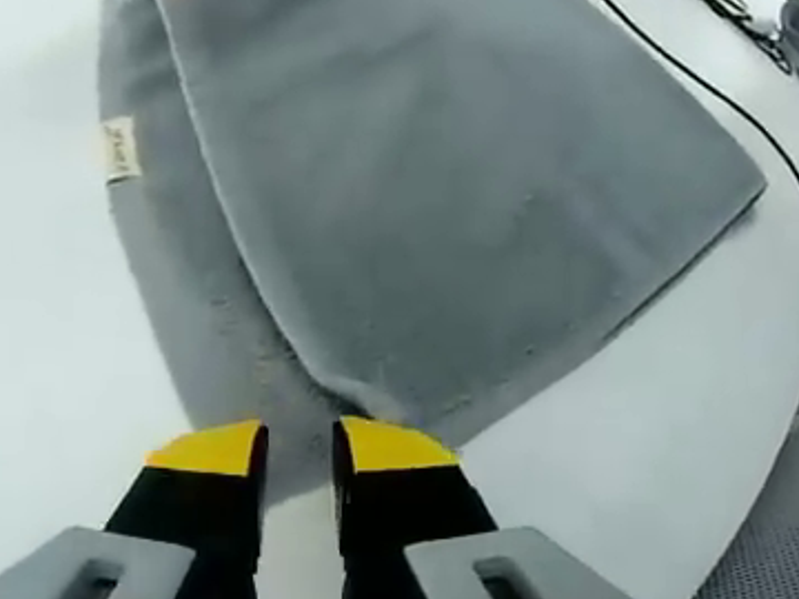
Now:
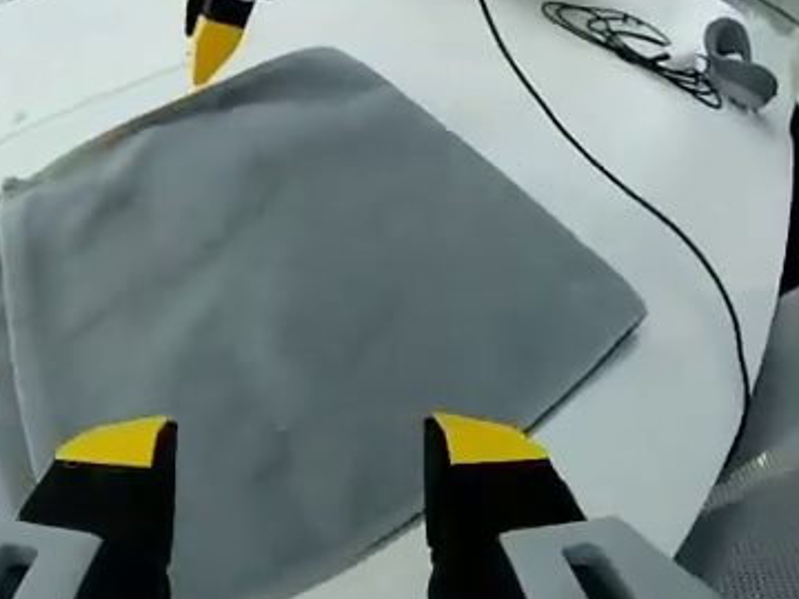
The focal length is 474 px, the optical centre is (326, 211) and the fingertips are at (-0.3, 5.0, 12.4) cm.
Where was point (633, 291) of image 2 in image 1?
[755, 164]
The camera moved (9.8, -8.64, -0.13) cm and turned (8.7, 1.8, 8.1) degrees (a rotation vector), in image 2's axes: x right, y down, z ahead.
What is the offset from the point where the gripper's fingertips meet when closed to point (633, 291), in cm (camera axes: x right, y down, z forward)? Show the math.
Match in image 1: (755, 164)
Lens distortion: too large to triangulate
Depth: about 24.0 cm
Right of the camera: about 18.7 cm
Down from the camera: about 4.8 cm
From the fingertips = (right, down, depth) - fingertips = (18.7, 4.8, 24.0) - (-0.3, 5.0, 12.4) = (19.0, -0.2, 11.6) cm
If I closed now, would that point be between the fingertips? no
